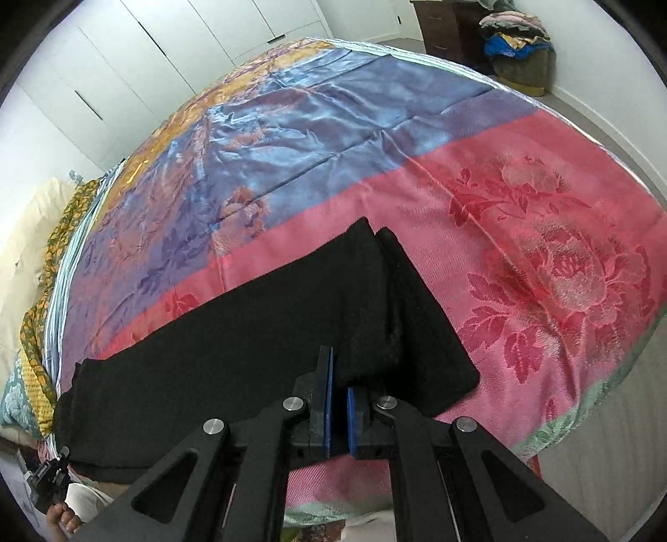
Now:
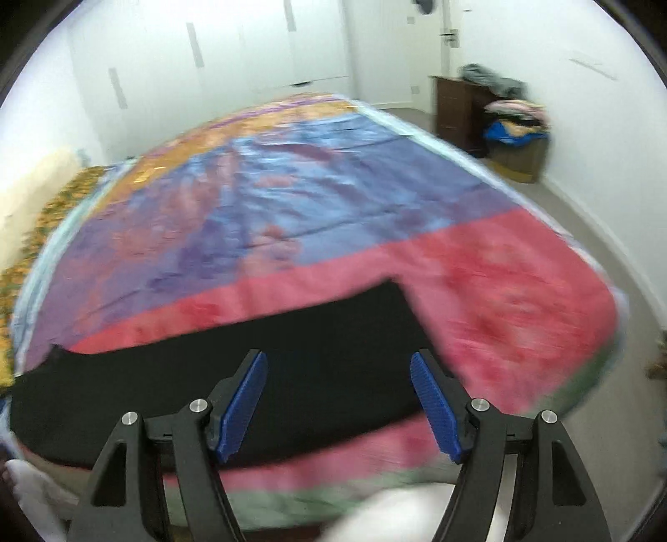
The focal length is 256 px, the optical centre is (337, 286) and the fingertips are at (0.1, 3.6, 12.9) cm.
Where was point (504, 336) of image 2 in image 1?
[544, 292]
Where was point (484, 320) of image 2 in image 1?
[514, 269]
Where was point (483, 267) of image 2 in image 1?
[502, 190]
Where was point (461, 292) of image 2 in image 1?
[476, 229]
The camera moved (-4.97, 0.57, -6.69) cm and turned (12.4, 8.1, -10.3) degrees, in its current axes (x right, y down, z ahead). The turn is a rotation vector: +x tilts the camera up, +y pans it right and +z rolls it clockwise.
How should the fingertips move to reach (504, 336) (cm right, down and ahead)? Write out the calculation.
In image 1: (544, 292)
Lens distortion: significant, but it mostly cancels in the depth
Corrected for the turn = (544, 292) rotated by (-12.4, -8.1, 10.3) degrees = (488, 377)
Shift in y = 377 - 336 = 41 px
Pixels from centre = 377 - 286 = 91 px
Depth = (focal length · move down - pixels from centre · move ahead) / shift = (256 · 0.57 - 91 · (-6.69)) / 41 = (145.92 - (-608.79)) / 41 = 754.71 / 41 = 18.4 cm
Right of the camera ≈ 14.4 cm
Down from the camera ≈ 4.3 cm
From the fingertips = (right, down, depth) - fingertips = (14.4, 4.3, 18.4) - (0.1, 3.6, 12.9) = (14.3, 0.7, 5.5) cm
Would closing now pinch that exact spot? no
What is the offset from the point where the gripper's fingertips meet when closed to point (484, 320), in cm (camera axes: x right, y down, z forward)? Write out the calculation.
In image 1: (514, 269)
Lens distortion: too large to triangulate
Depth by eye ≈ 21.2 cm
Right of the camera ≈ 13.9 cm
Down from the camera ≈ 3.2 cm
From the fingertips = (right, down, depth) - fingertips = (13.9, 3.2, 21.2) - (0.1, 3.6, 12.9) = (13.8, -0.4, 8.3) cm
Would closing now pinch that exact spot? no
